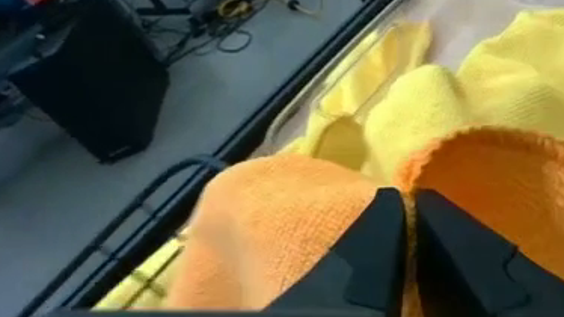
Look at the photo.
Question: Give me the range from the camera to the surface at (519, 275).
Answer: It's 0.063 meters away.

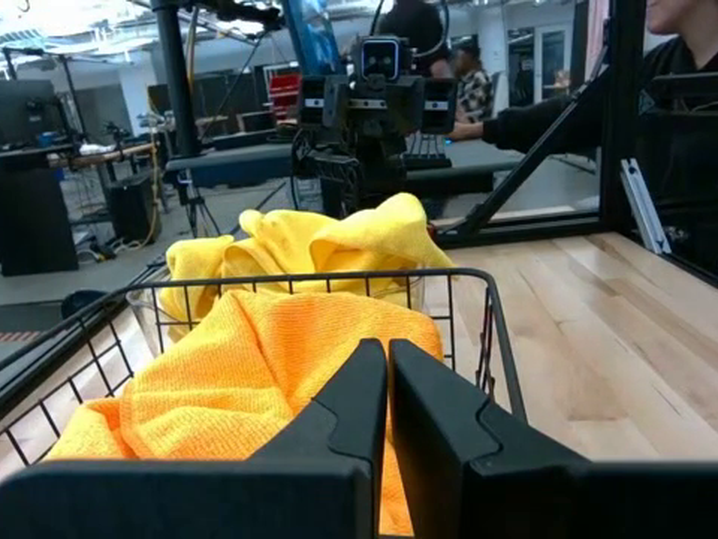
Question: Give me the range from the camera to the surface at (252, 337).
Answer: It's 0.255 meters away.

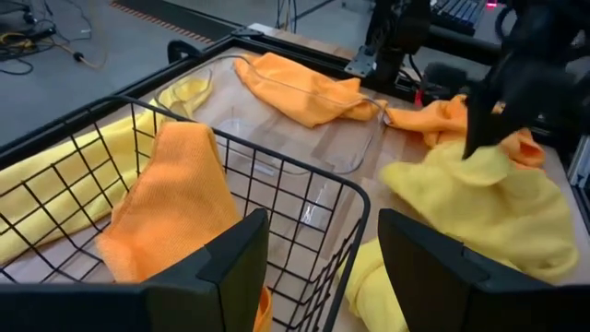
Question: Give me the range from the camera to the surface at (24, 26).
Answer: It's 2.471 meters away.

